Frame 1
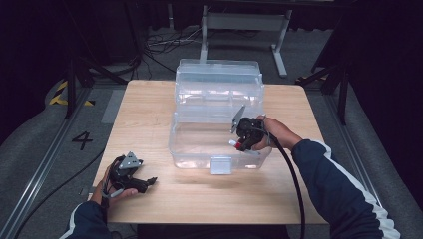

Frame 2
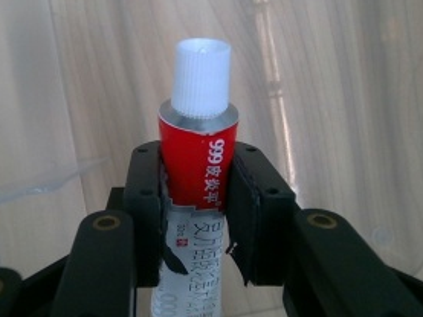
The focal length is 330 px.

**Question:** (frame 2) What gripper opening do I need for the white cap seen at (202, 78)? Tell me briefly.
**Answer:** About 0.6 in, judging by the image.

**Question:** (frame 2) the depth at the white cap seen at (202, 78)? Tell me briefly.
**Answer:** Close to 3.2 in.

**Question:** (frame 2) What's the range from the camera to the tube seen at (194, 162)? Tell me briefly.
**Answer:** 3.4 in, roughly.

